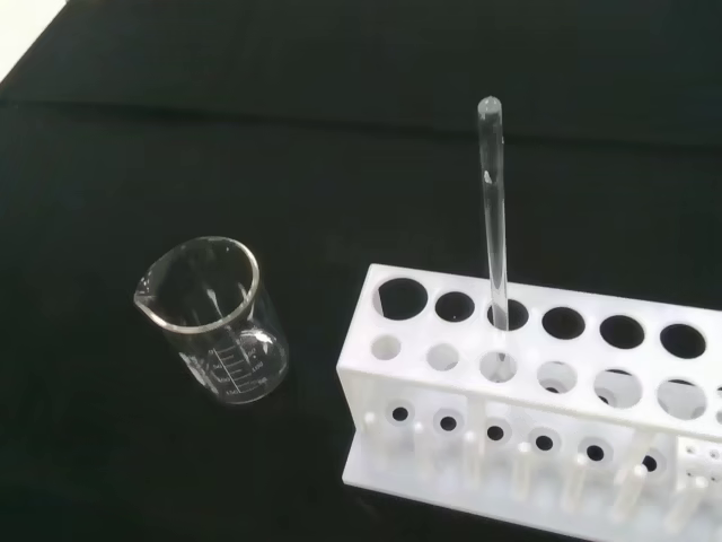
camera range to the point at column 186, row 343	390 mm.
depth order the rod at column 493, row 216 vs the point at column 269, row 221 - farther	The point at column 269, row 221.
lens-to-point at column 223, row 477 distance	425 mm.
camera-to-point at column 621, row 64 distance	607 mm.
